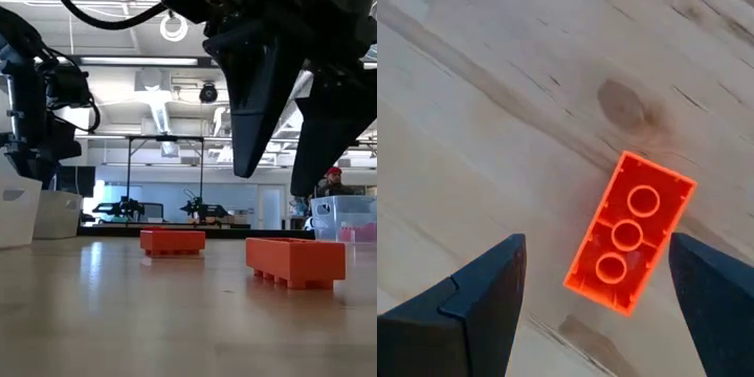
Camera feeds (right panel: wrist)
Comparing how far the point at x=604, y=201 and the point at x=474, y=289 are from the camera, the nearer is the point at x=474, y=289.
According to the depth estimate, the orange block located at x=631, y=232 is 0.14 m from the camera.
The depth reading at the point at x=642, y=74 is 0.15 m.
